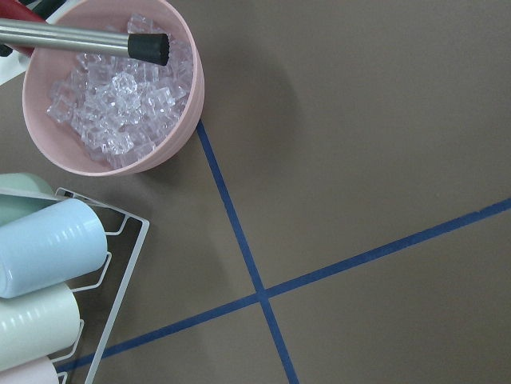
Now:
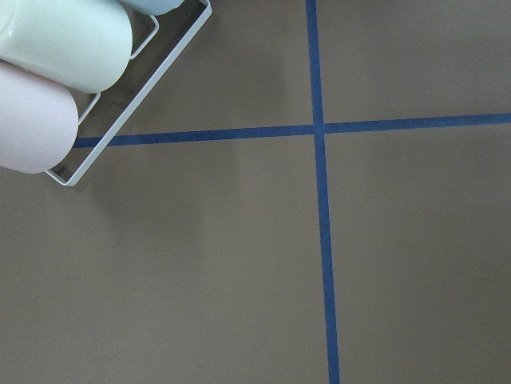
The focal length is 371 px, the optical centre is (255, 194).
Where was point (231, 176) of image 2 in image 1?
[202, 358]
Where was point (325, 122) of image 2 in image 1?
[265, 287]
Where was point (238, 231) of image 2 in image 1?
out of view
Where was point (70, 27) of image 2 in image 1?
[24, 332]
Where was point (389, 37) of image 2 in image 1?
[295, 196]
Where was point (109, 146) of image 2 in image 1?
[103, 358]
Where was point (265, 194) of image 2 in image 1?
[234, 367]
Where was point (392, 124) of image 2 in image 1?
[323, 273]
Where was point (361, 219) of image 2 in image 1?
[323, 369]
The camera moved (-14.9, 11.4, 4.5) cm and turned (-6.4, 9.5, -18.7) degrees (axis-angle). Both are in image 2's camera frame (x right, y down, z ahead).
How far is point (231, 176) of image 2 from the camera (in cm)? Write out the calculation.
Same point in image 1: (202, 358)
Lens distortion: small
With the camera's turn undone = (202, 358) rotated by (6.4, -9.5, 18.7) degrees = (97, 282)
Parallax in x = 97 - 231 = -134 px
Pixels from centre = 97 - 255 = -158 px
Depth = (focal length * move right - pixels from centre * move ahead) / parallax = (371 * (-14.9) - (-158) * 4.5) / (-134) = (-5527.9 - (-711)) / (-134) = -4816.9 / (-134) = 35.9 cm
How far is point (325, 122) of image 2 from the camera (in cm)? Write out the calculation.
Same point in image 1: (265, 287)
Lens distortion: small
With the camera's turn undone = (265, 287) rotated by (6.4, -9.5, 18.7) degrees = (181, 234)
Parallax in x = 181 - 325 = -144 px
Pixels from centre = 181 - 255 = -74 px
Depth = (focal length * move right - pixels from centre * move ahead) / parallax = (371 * (-14.9) - (-74) * 4.5) / (-144) = (-5527.9 - (-333)) / (-144) = -5194.9 / (-144) = 36.1 cm
